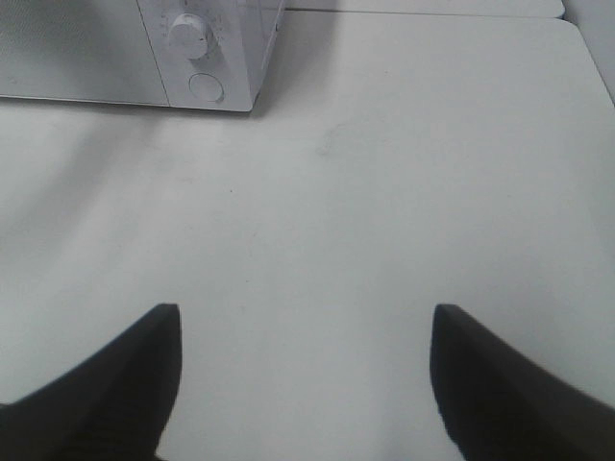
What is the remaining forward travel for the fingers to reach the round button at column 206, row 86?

About 0.414 m

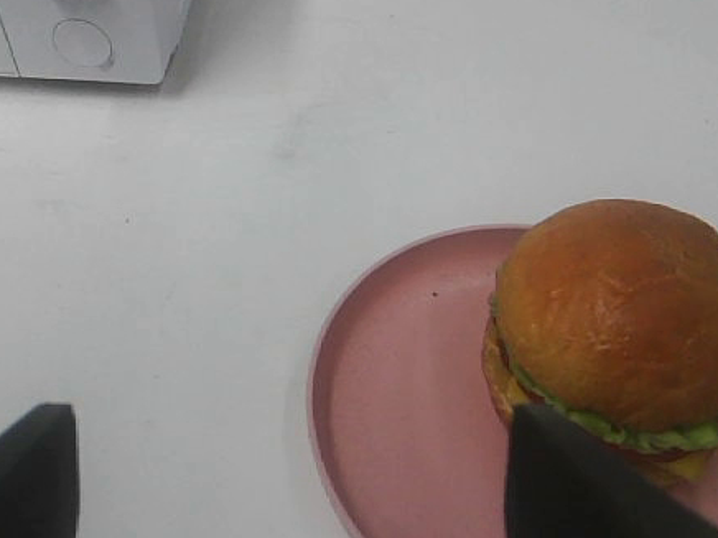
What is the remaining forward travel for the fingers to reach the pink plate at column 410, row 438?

About 0.214 m

